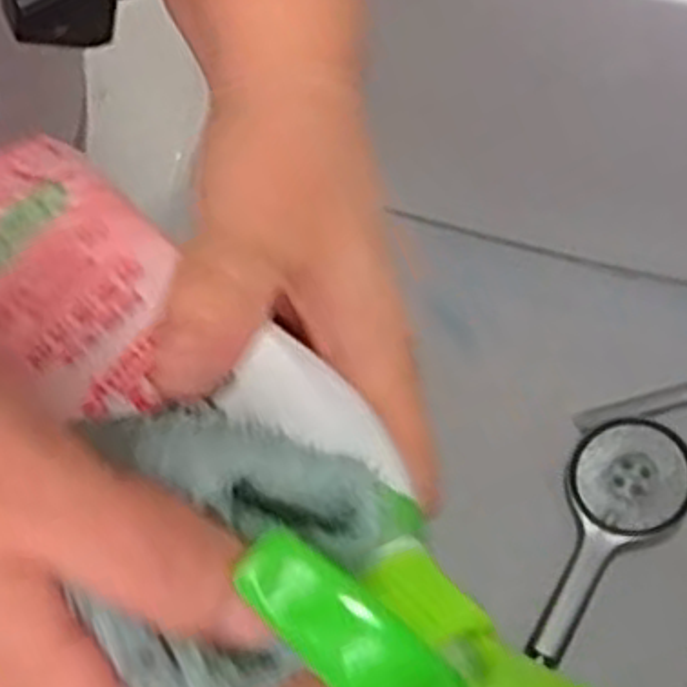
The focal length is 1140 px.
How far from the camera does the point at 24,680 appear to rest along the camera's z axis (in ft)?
0.64

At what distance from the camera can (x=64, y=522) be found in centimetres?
19.0

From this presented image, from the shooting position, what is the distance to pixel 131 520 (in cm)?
19.3

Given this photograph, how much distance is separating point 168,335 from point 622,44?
691 mm

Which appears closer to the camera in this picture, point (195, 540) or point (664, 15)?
point (195, 540)

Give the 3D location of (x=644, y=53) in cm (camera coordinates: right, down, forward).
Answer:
(20.8, -20.1, 84.9)

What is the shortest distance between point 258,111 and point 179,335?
7.2cm

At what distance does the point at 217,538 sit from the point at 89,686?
3.5 cm

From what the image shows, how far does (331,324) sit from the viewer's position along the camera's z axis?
274 millimetres

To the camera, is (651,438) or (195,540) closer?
(195,540)

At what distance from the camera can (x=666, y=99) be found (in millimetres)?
875

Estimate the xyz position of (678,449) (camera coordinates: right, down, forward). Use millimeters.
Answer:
(292, 95, 1032)

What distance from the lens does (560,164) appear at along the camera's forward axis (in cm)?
95.2

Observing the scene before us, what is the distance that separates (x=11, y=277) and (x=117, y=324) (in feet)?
0.13

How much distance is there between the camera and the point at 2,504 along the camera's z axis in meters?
0.19

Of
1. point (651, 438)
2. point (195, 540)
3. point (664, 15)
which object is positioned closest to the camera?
point (195, 540)

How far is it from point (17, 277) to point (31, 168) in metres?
0.04

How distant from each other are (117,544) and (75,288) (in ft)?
0.33

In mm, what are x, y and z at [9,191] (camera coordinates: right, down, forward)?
(-90, -41, 302)

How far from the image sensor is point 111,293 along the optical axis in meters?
0.27

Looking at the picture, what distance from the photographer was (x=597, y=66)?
87.7 centimetres

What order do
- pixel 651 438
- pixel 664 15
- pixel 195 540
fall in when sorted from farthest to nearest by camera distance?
1. pixel 651 438
2. pixel 664 15
3. pixel 195 540
